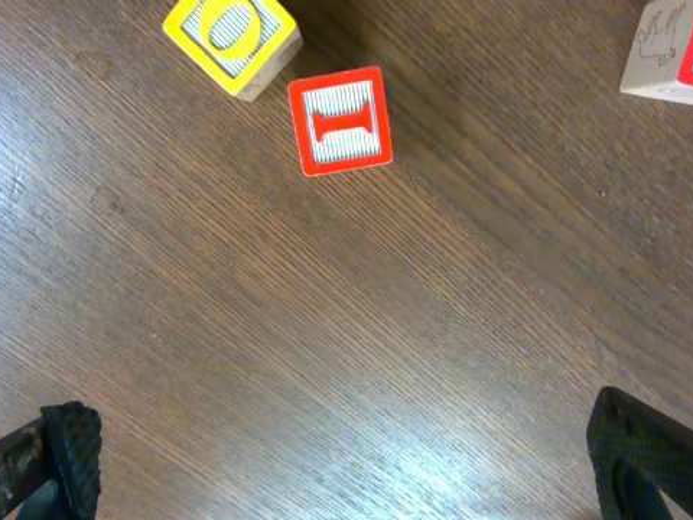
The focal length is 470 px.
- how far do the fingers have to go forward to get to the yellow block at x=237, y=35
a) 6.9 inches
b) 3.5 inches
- b)
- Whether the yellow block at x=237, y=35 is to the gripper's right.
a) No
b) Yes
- a)
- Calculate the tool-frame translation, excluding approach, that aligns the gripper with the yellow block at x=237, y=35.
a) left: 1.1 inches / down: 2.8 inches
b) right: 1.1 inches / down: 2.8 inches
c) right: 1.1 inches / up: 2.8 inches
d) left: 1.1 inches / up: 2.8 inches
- d)
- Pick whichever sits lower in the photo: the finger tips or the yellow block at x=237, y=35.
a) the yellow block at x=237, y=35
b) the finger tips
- b)
